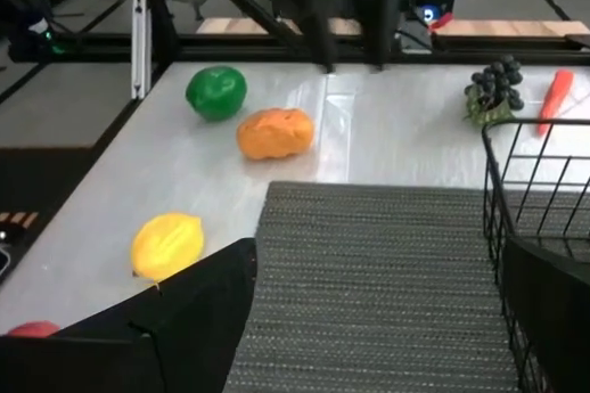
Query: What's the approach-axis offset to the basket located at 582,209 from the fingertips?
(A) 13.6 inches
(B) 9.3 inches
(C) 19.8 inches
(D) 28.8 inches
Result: B
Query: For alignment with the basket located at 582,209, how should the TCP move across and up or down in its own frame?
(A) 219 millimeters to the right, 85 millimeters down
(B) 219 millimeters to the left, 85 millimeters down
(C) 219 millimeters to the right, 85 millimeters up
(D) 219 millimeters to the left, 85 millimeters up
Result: A
